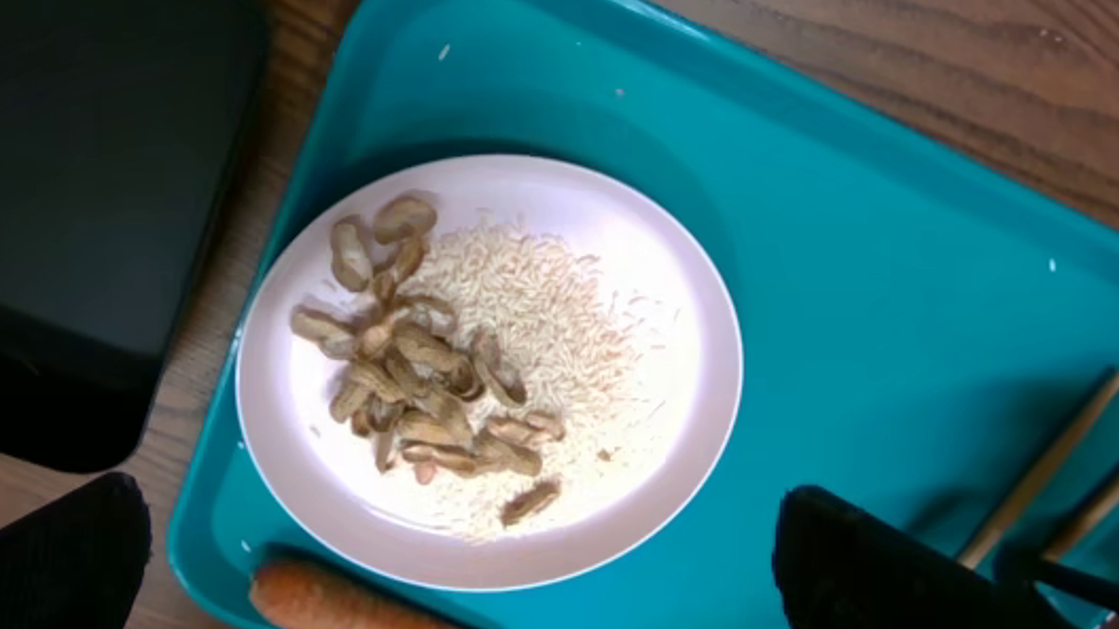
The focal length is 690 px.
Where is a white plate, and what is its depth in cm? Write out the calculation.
Position in the image: (573, 204)
Edge pixels: (238, 373), (740, 373)
Apparent span = 740 - 238 = 502 px
Real span ≈ 18.3 cm
Depth = focal length * real span / apparent span = 690 * 18.3 / 502 = 25.2 cm
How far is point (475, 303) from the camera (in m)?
0.249
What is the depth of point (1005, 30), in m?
0.232
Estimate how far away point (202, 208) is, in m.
0.244
